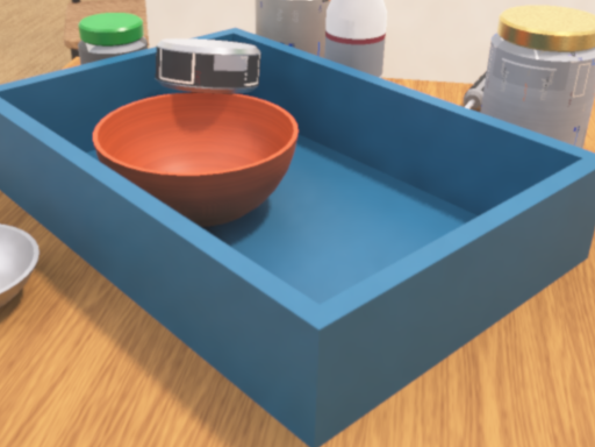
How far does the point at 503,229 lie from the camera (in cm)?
42.4

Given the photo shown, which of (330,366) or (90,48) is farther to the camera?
(90,48)

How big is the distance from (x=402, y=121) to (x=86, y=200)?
25.2cm

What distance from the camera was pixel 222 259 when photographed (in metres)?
0.384

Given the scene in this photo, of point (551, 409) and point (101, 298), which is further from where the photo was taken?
point (101, 298)

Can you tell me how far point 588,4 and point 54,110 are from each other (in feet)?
2.424

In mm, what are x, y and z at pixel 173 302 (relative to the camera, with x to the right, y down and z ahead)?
(-71, 45, 435)

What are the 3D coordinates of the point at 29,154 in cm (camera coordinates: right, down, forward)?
(-18.5, -4.8, 52.4)

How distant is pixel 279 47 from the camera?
67.7cm

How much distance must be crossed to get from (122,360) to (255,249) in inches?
5.21

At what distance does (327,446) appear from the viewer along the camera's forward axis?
37.8cm

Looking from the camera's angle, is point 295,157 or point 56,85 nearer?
point 56,85

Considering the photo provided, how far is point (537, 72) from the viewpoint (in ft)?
1.878

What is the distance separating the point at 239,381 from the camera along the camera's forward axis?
0.408 meters

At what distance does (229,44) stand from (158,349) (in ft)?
0.949

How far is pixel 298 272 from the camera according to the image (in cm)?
50.2

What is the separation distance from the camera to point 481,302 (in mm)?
440
